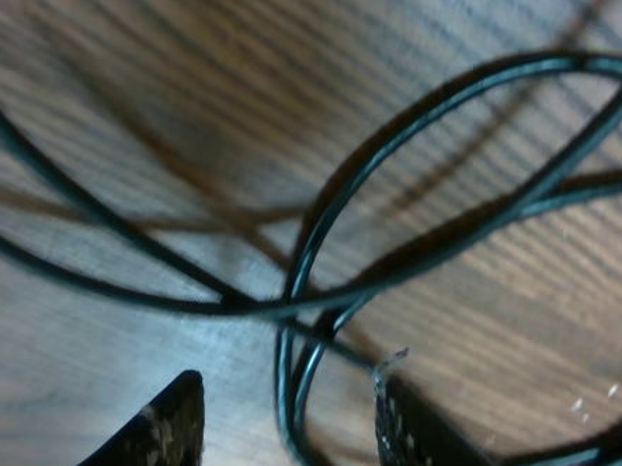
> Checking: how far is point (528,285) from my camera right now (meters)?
about 0.118m
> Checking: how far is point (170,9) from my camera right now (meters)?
about 0.086m
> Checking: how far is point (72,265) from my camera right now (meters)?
about 0.109m
